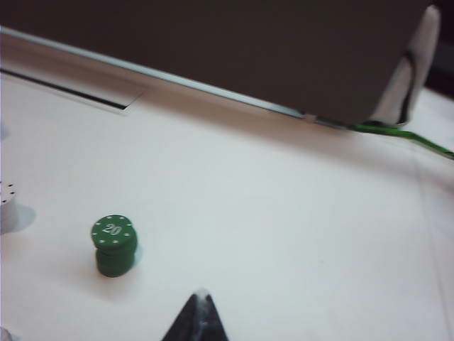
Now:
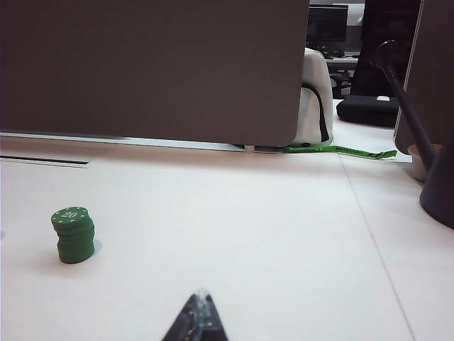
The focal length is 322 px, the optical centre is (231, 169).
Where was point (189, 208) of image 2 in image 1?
[238, 207]
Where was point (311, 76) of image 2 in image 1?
[413, 42]
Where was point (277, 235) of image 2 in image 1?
[336, 272]
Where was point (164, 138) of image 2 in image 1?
[213, 85]
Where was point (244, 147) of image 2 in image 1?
[304, 114]
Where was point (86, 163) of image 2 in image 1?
[124, 107]
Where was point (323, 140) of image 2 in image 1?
[399, 122]
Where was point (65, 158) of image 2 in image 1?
[100, 94]
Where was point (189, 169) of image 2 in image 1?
[238, 138]
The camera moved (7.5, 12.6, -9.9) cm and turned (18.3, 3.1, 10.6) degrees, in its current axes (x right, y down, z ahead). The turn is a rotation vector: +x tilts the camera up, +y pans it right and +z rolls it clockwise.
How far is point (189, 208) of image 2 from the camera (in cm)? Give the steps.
Same point in image 1: (238, 207)
Lens distortion: small
Corrected for the turn = (238, 207) rotated by (-18.3, -3.1, -10.6) degrees = (238, 318)
Shift in y = 318 - 208 = 110 px
Pixels from centre = 318 - 169 = 149 px
Depth = (focal length × move down - pixels from centre × move ahead) / shift = (322 × 12.6 - 149 × (-9.9)) / 110 = (4057.2 - (-1475.1)) / 110 = 5532.3 / 110 = 50.3 cm
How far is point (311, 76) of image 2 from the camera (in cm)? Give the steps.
Same point in image 1: (413, 42)
Lens distortion: small
Corrected for the turn = (413, 42) rotated by (-18.3, -3.1, -10.6) degrees = (363, 126)
Shift in x = 363 - 311 = 52 px
Pixels from centre = 363 - 231 = 132 px
Depth = (focal length × move right - pixels from centre × move ahead) / shift = (322 × 7.5 - 132 × (-9.9)) / 52 = (2415 - (-1306.8)) / 52 = 3721.8 / 52 = 71.6 cm
